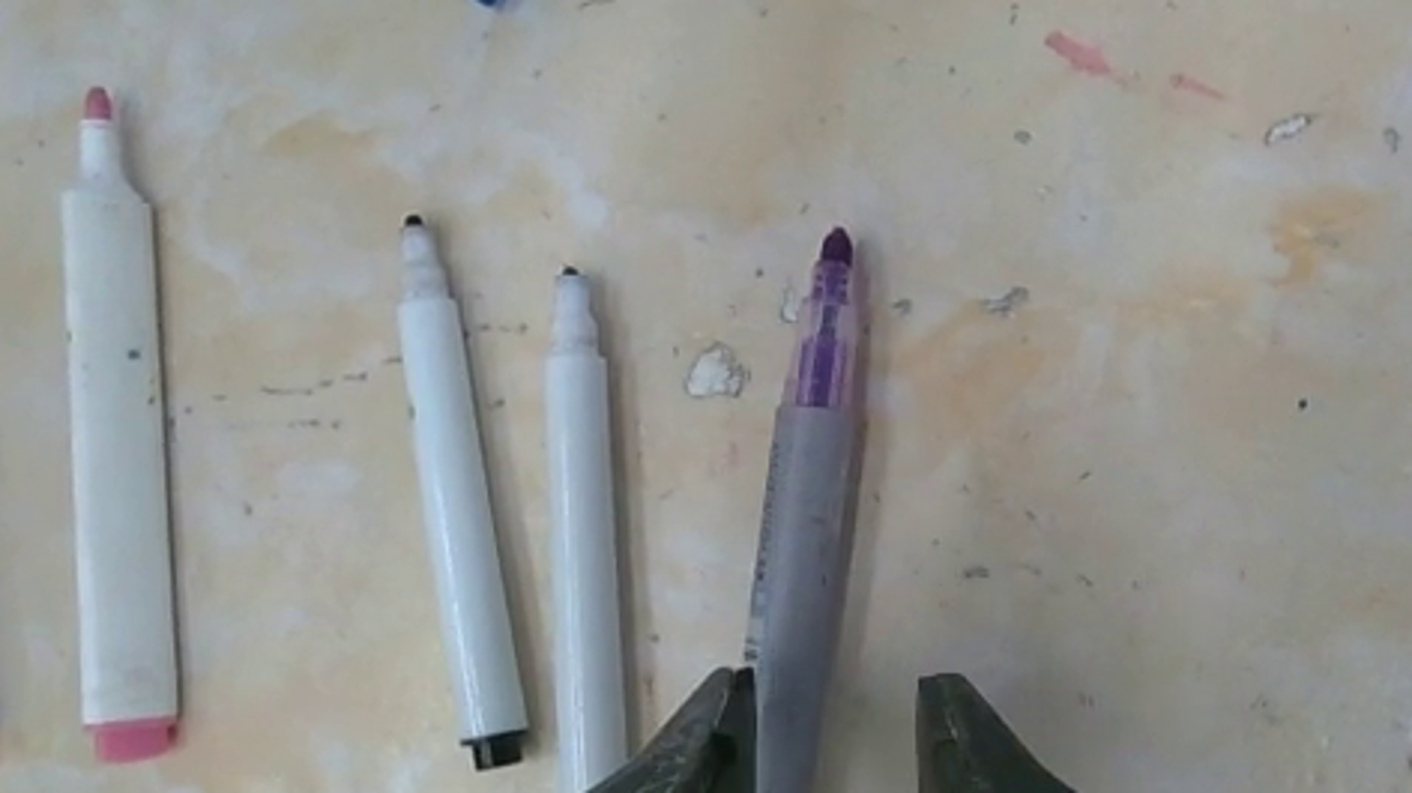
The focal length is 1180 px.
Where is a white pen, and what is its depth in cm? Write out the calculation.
Position in the image: (462, 537)
Edge pixels: (410, 220), (499, 763)
Size in pixels = √((499 - 410)² + (763 - 220)²) = 550 px
Actual size ≈ 8.4 cm
Depth = focal length × actual size / size in pixels = 1180 × 8.4 / 550 = 18.0 cm
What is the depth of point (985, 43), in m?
0.16
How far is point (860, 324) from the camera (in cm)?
16.7
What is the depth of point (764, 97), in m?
0.17
